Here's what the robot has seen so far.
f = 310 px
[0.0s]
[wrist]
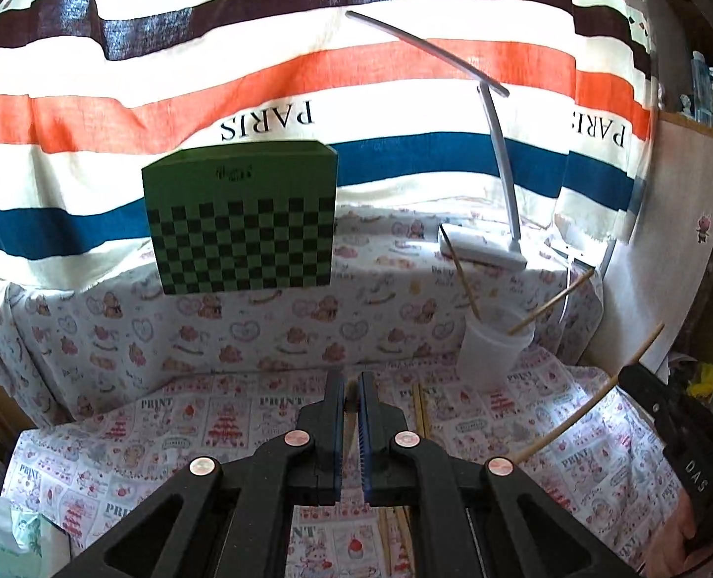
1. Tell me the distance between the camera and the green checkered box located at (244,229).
About 9.9 inches.
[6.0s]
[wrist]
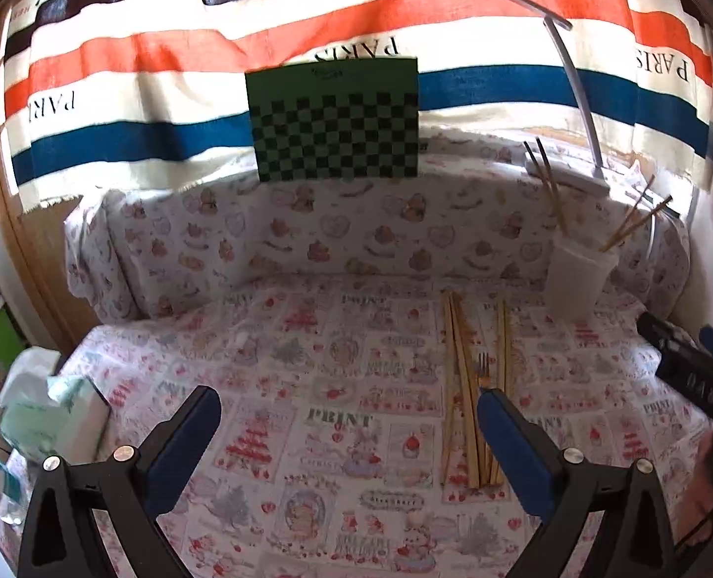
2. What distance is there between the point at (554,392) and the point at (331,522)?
About 9.0 inches.
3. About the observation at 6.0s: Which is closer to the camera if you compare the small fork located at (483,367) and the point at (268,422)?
The point at (268,422).
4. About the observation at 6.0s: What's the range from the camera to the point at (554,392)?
About 9.3 inches.
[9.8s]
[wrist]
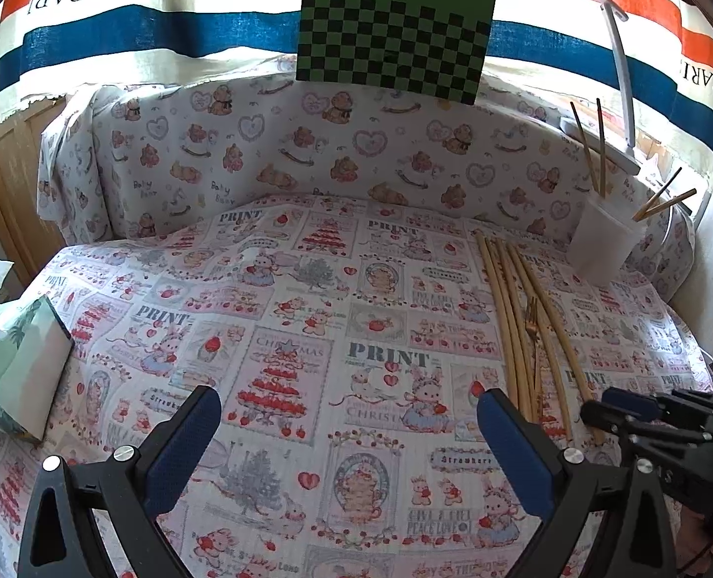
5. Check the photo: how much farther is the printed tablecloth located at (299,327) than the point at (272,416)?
About 2.0 inches.
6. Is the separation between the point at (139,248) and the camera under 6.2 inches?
No.
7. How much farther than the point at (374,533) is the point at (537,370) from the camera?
About 3.3 inches.
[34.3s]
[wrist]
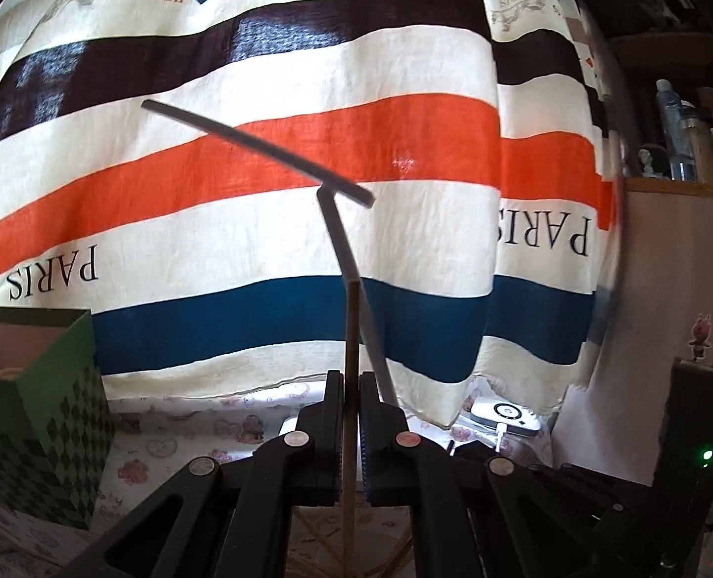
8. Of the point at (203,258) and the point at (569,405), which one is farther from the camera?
The point at (569,405).
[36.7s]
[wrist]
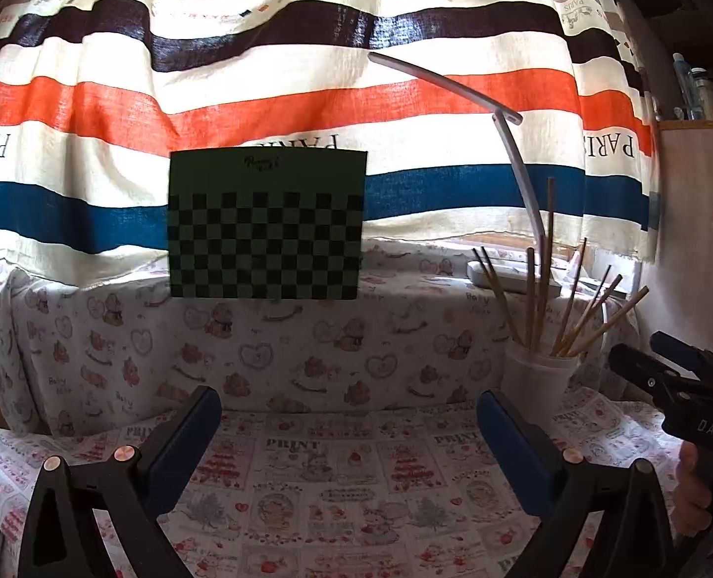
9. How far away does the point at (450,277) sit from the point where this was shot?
About 15.5 inches.
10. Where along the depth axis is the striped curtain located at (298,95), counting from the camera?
About 12.3 inches.
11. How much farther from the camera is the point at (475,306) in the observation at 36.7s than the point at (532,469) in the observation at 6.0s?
10.3 inches.
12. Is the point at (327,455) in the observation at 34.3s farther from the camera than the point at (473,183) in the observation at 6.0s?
No.
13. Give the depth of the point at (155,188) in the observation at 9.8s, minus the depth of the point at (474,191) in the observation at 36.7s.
-2.9 inches.
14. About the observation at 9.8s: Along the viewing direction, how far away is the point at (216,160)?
About 12.2 inches.
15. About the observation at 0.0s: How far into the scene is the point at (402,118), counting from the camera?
About 14.1 inches.
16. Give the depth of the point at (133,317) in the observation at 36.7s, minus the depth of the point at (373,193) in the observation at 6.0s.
-3.2 inches.
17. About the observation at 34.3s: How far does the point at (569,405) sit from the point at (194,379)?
About 17.9 inches.
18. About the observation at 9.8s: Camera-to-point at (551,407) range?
About 6.7 inches.
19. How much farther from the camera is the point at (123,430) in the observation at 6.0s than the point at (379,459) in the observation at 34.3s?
5.2 inches.
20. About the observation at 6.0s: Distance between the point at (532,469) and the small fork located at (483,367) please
About 8.9 inches.
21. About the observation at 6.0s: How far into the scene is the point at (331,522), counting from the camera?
About 6.3 inches.
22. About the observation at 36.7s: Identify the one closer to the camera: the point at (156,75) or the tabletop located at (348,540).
The tabletop located at (348,540).
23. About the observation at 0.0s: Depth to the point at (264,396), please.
About 13.5 inches.
